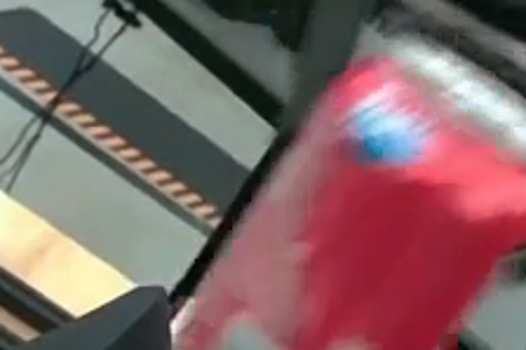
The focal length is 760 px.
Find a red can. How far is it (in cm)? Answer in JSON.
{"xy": [405, 196], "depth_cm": 16.1}
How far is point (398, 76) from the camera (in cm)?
17.4
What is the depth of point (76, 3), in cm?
317.1
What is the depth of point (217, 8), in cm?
106.0
